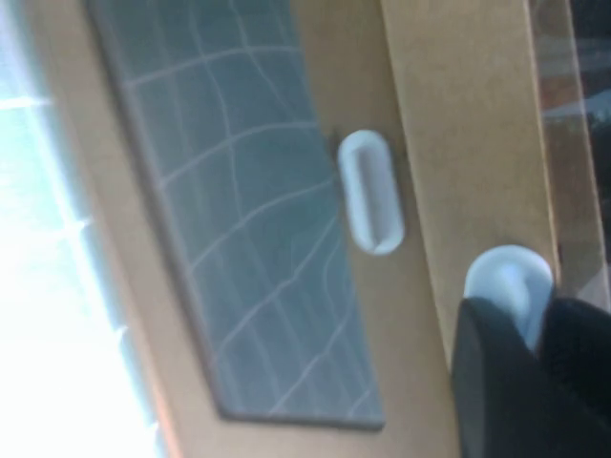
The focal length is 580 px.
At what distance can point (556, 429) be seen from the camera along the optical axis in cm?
6.5

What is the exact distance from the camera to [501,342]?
0.093m

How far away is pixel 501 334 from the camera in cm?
9.6

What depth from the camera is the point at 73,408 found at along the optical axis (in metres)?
0.248

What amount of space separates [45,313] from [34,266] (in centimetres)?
2.0

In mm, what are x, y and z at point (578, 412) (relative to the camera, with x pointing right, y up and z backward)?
(34, -22, -71)

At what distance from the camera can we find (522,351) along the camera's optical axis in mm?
89

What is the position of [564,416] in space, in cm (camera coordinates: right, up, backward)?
(3.2, -2.2, -6.9)

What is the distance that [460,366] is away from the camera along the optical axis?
0.374ft

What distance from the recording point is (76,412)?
0.250 m

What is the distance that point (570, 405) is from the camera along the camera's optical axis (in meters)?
0.073

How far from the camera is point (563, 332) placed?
0.103m

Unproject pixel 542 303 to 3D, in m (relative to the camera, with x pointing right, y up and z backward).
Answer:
(0.047, -0.013, -0.111)
